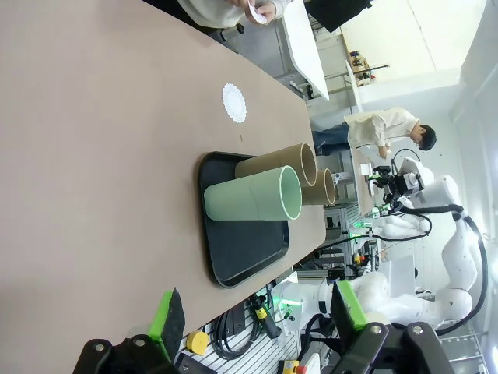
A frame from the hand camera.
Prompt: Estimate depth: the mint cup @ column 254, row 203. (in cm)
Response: I'd say 43.6 cm.

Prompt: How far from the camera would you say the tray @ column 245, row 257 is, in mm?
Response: It's roughly 593 mm from the lens.

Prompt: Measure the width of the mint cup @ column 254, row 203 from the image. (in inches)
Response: Approximately 2.9 in.

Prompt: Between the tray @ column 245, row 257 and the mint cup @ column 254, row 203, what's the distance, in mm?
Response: My estimate is 201 mm.

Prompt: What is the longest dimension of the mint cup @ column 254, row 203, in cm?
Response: About 17.2 cm, I think.

